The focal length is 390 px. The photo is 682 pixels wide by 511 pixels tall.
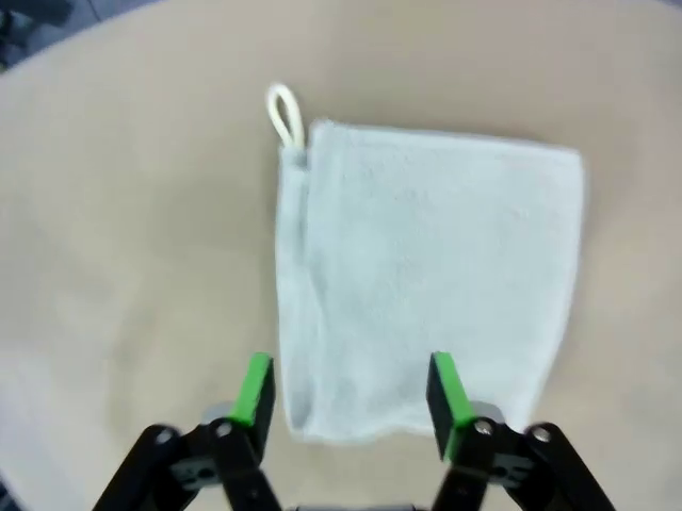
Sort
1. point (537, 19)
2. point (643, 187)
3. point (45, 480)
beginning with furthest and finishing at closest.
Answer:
point (45, 480) → point (643, 187) → point (537, 19)

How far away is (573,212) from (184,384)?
296mm

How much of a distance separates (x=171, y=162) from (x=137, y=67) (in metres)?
0.070

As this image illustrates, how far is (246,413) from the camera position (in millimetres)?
102

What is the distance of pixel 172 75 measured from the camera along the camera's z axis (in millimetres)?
204

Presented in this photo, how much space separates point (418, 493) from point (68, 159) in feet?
1.252

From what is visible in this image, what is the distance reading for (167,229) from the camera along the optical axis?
0.762ft

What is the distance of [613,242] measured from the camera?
21.4cm

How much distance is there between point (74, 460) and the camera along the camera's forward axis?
12.45 inches

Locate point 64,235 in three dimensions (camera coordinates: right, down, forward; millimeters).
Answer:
(-210, -21, 239)

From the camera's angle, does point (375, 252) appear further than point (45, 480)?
No

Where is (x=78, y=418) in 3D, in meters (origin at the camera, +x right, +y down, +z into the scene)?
(-0.258, 0.152, 0.293)

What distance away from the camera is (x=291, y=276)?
0.235 metres

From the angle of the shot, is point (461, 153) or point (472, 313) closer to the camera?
point (461, 153)

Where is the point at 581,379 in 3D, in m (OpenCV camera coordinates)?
(0.180, 0.088, 0.245)

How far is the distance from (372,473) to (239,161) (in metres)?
0.252

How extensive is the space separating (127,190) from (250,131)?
0.095m

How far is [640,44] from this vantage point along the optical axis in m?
0.174

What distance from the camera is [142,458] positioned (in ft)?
0.266

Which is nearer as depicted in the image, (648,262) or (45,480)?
(648,262)

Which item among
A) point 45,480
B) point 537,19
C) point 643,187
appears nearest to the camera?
point 537,19

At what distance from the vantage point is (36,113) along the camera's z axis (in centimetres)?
21.4

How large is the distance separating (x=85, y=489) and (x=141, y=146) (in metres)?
0.405
